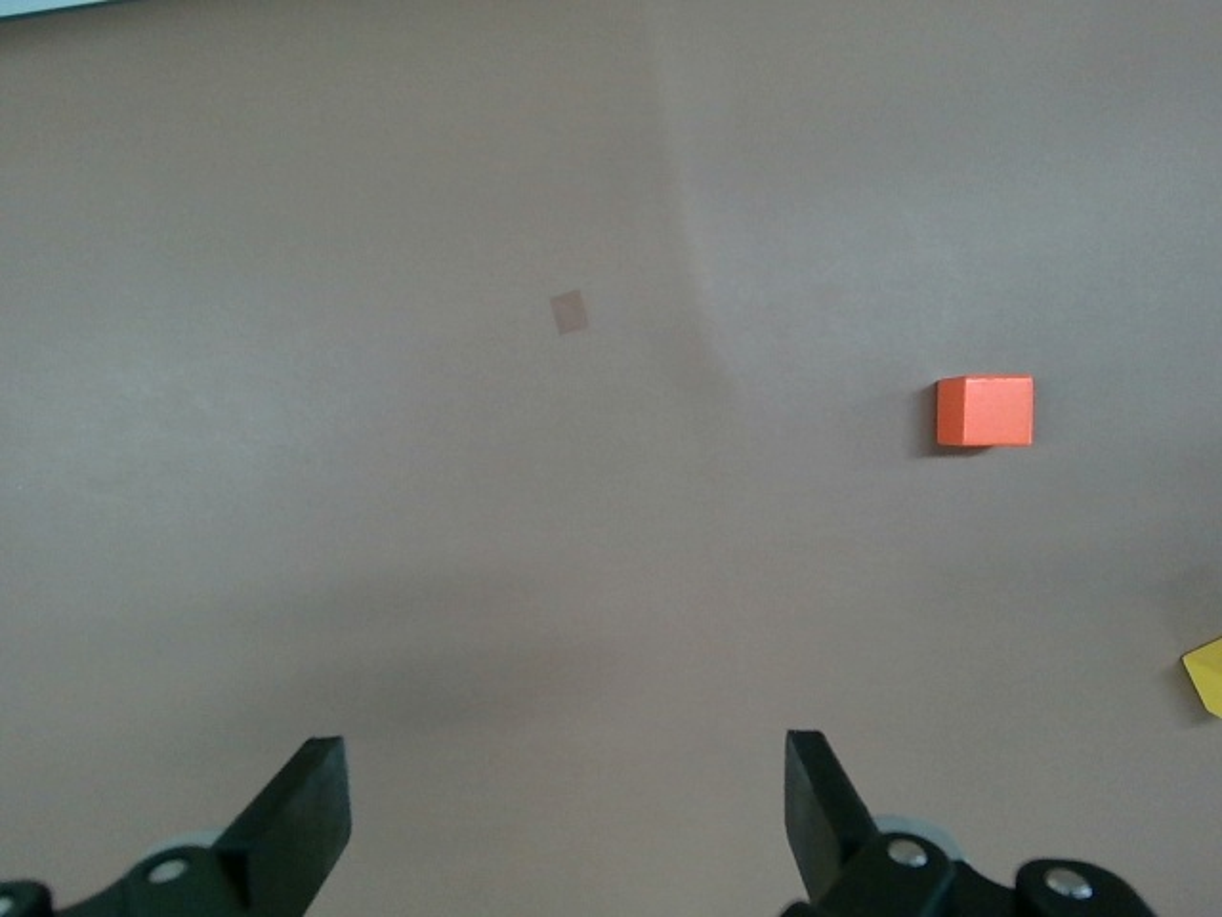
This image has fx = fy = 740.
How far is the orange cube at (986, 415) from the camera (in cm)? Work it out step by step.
Physical span: about 4.9 cm
Edge pixels: (986, 375), (986, 446)
Span in the image = 446 - 375 = 71 px
Depth = focal length * physical span / span in the image = 740 * 4.9 / 71 = 51.1 cm
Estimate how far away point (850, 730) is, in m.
0.578
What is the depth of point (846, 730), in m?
0.578
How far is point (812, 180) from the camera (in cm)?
55.4
